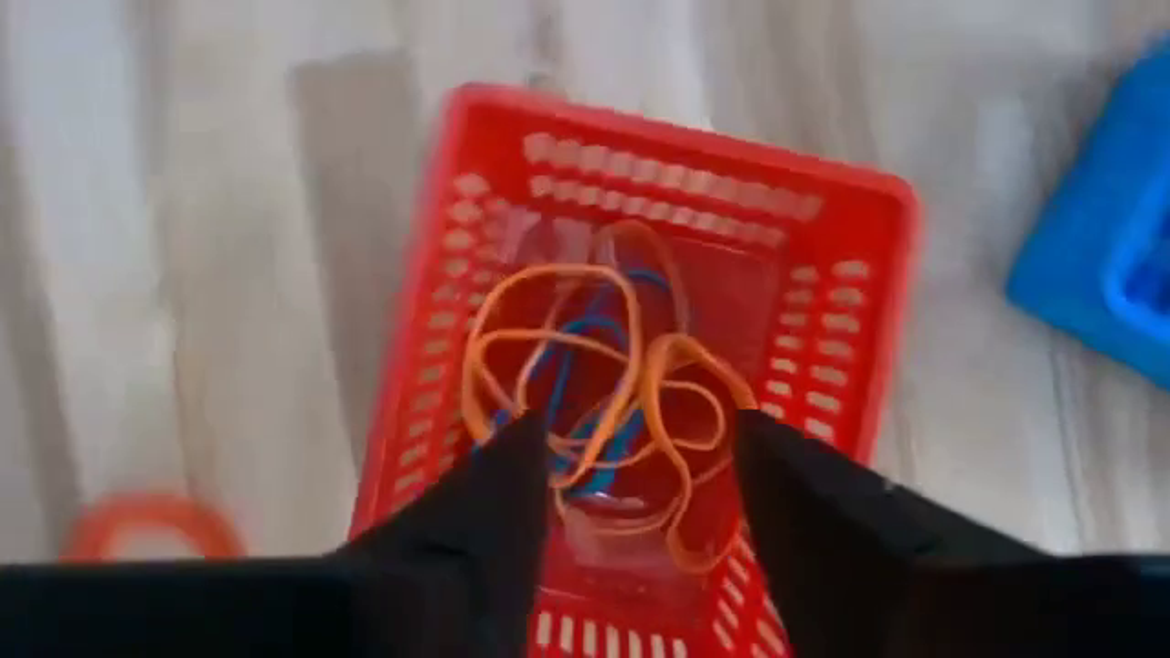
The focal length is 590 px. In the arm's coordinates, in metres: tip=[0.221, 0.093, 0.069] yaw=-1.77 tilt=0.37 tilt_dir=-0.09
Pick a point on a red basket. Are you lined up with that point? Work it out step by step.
Red basket: pixel (787, 225)
Spot straight below the gripper: (642, 392)
Error right in the picture: about 0.039 m
Error up in the picture: about 0.048 m
Picture right, in the arm's axes = (cos(yaw), sin(yaw)) = (cos(-1.77), sin(-1.77)) = (-0.198, -0.980)
Picture up, in the arm's axes = (-sin(yaw), cos(yaw)) = (0.980, -0.198)
Move = error right * picture right + error up * picture up = 0.039 * (-0.198, -0.980) + 0.048 * (0.980, -0.198) = (0.039, -0.048) m
New position = tip + move = (0.221, 0.093) + (0.039, -0.048) = (0.260, 0.045) m
Length of the move = sqrt(0.039^2 + (-0.048)^2) = 0.062 m
Lined up (within 0.02 m)? 0.062 >= 0.02, so no
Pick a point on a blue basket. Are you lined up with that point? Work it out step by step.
Blue basket: pixel (1090, 273)
Spot straight below the gripper: (642, 392)
Error right in the picture: about 0.113 m
Error up in the picture: about 0.033 m
Picture right, in the arm's axes = (cos(yaw), sin(yaw)) = (cos(-1.77), sin(-1.77)) = (-0.198, -0.980)
Picture up, in the arm's axes = (-sin(yaw), cos(yaw)) = (0.980, -0.198)
Move = error right * picture right + error up * picture up = 0.113 * (-0.198, -0.980) + 0.033 * (0.980, -0.198) = (0.010, -0.117) m
New position = tip + move = (0.221, 0.093) + (0.010, -0.117) = (0.231, -0.024) m
Length of the move = sqrt(0.010^2 + (-0.117)^2) = 0.117 m
Lined up (within 0.02 m)? 0.117 >= 0.02, so no
